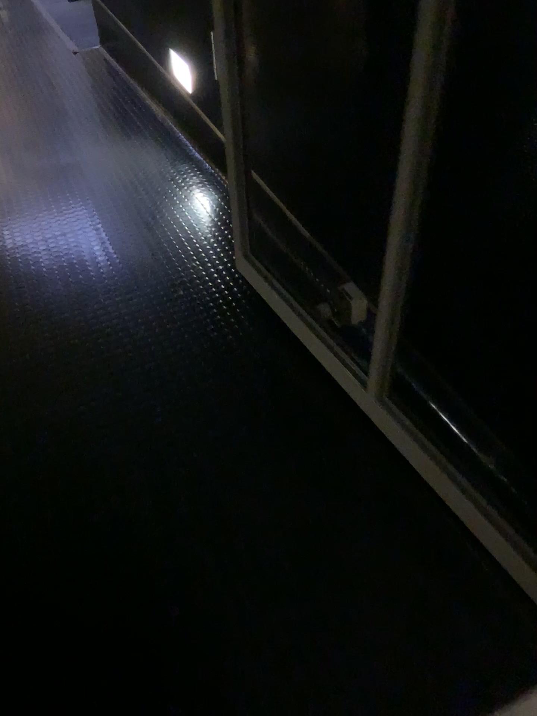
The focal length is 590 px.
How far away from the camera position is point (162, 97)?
299 centimetres

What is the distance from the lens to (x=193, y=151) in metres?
2.73

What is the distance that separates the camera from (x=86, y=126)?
3.10 m

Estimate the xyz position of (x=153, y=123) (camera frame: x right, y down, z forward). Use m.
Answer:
(-0.58, -1.17, 3.04)

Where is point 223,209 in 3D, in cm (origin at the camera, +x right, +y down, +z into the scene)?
(-17, -54, 228)

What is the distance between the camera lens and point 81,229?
230 cm

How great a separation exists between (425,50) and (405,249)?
13.2 inches

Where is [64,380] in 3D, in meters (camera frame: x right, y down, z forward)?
(-0.57, 0.08, 1.66)

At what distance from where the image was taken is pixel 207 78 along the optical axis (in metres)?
2.66

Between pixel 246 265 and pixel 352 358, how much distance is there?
492 mm

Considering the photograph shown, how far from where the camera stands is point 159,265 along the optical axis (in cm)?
207

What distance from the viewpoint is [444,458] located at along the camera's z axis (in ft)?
4.18

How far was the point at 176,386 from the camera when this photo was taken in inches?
63.8

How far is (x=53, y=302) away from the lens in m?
1.95
